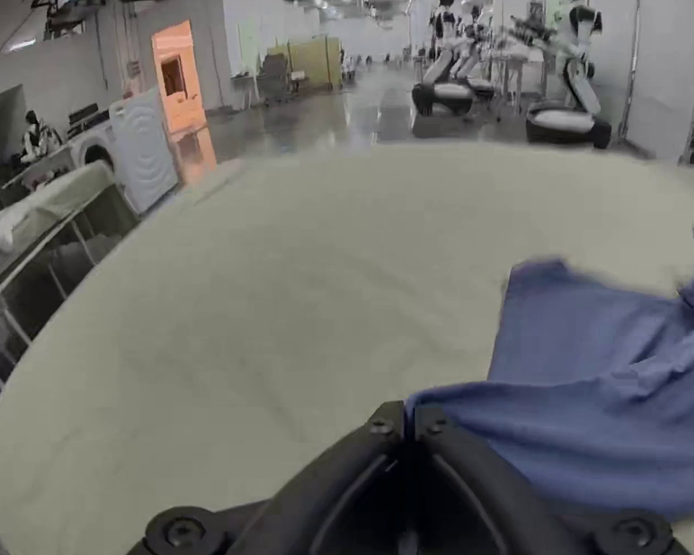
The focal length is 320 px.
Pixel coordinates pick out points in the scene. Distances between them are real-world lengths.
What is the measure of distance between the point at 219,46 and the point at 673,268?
24.063 feet

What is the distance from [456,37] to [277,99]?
4.221 meters

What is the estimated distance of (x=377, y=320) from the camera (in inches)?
14.41

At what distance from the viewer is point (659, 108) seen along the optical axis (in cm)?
156.5

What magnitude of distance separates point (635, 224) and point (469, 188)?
0.362 metres

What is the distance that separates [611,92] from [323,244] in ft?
12.699

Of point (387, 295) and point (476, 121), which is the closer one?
point (387, 295)

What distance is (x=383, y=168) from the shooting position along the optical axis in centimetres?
76.2

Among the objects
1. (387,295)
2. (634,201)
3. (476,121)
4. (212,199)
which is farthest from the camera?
(476,121)

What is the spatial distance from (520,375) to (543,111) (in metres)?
2.580

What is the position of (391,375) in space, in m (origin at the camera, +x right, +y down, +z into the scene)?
(0.042, 0.098, 0.304)

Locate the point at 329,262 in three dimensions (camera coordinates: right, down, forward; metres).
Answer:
(-0.026, -0.022, 0.470)

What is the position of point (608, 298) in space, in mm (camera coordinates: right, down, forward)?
(325, 30, 305)

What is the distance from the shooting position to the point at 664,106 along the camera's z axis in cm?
149.0

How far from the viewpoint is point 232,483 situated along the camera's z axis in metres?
0.239

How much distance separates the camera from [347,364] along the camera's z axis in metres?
0.324

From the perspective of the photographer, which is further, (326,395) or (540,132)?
(540,132)

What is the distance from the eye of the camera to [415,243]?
0.476 m

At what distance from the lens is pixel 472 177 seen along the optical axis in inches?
25.98

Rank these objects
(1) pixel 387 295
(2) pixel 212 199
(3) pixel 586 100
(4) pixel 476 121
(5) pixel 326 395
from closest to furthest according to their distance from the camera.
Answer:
(5) pixel 326 395 → (1) pixel 387 295 → (2) pixel 212 199 → (3) pixel 586 100 → (4) pixel 476 121

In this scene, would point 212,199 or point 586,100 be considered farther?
point 586,100

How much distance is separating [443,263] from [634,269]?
1.015 feet

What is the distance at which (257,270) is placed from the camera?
1.589 feet
